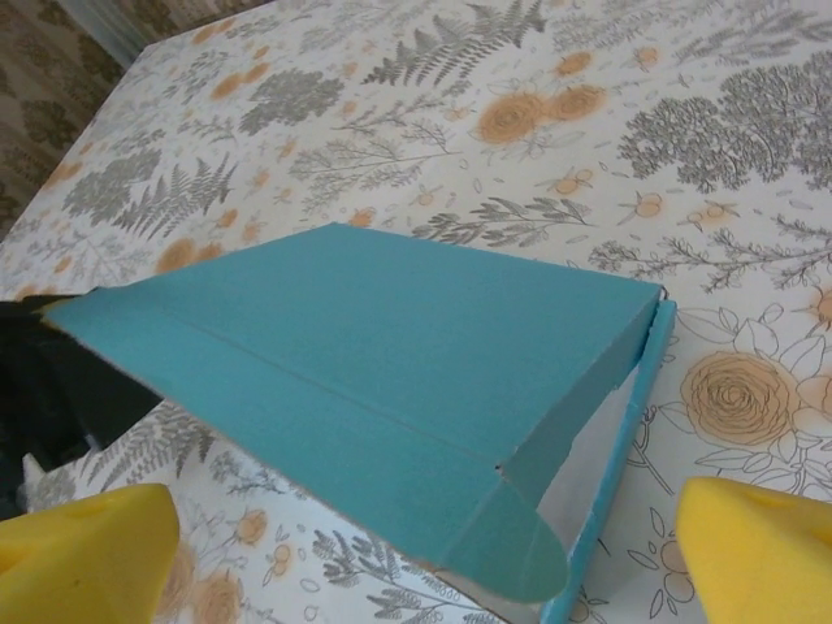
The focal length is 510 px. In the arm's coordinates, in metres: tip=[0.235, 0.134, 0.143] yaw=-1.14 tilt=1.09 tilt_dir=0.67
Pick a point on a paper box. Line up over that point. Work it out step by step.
Paper box: pixel (451, 393)
Spot straight below the gripper: (441, 513)
Error right in the picture ≈ -0.006 m
Error up in the picture ≈ 0.036 m
Picture right, in the arm's axes = (cos(yaw), sin(yaw)) = (cos(-1.14), sin(-1.14)) = (0.418, -0.909)
Picture up, in the arm's axes = (-sin(yaw), cos(yaw)) = (0.909, 0.418)
Move = error right * picture right + error up * picture up = -0.006 * (0.418, -0.909) + 0.036 * (0.909, 0.418) = (0.030, 0.021) m
Goal = tip + move = (0.235, 0.134) + (0.030, 0.021) = (0.265, 0.155) m
Length of the move = sqrt(0.030^2 + 0.021^2) = 0.037 m
Already lined up (within 0.02 m)? 0.037 >= 0.02, so no
